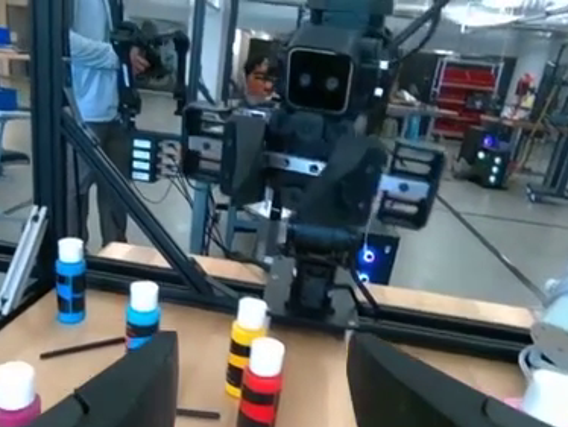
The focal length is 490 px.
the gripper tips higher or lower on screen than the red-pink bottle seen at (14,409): higher
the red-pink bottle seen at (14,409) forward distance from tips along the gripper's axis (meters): 0.181
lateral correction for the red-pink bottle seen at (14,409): left
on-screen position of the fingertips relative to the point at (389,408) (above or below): above
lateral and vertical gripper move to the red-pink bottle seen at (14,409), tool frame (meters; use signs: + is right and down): [-0.151, 0.149]
